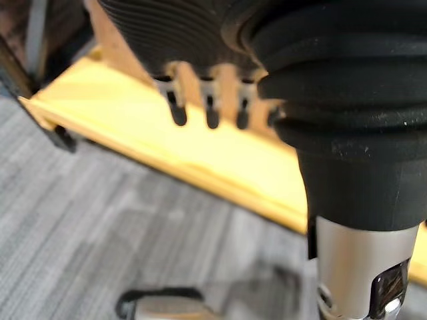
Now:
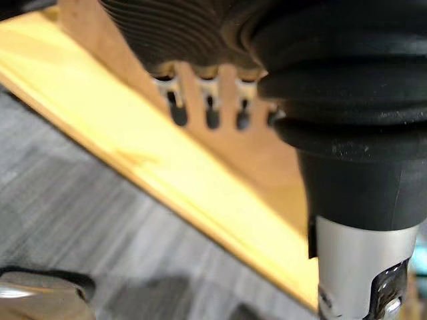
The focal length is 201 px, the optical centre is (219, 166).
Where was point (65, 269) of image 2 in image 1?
[174, 285]
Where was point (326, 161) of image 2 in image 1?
on the gripper
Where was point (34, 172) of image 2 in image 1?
[125, 202]
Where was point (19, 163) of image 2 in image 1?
[112, 197]
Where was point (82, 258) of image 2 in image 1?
[185, 272]
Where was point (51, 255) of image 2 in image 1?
[158, 275]
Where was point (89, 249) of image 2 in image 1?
[189, 262]
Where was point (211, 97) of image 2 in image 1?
on the gripper
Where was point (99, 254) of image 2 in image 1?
[199, 265]
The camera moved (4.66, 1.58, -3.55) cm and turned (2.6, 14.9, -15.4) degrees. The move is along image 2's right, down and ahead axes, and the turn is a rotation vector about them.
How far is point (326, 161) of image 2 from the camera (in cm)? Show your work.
In image 1: it moves with the camera, so can't triangulate
Estimated depth ≈ 5.7 cm
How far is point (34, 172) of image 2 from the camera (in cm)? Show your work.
In image 1: (125, 202)
Lens distortion: small
With the camera's turn undone = (125, 202) rotated by (-2.6, -14.9, 15.4) degrees = (41, 180)
Shift in y = 180 - 172 = 8 px, too small to triangulate
Estimated depth ≈ 45.0 cm
